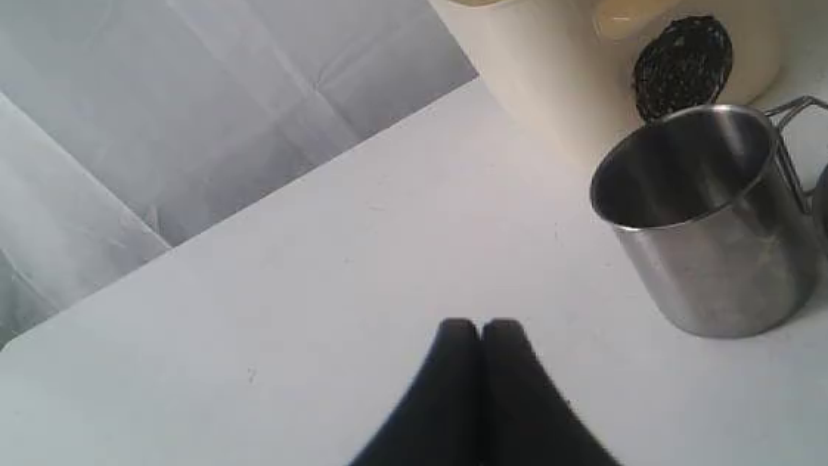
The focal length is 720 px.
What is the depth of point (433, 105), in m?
0.751
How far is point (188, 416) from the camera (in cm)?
50.6
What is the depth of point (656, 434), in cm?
30.5
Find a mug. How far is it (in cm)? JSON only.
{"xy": [712, 221], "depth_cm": 28.3}
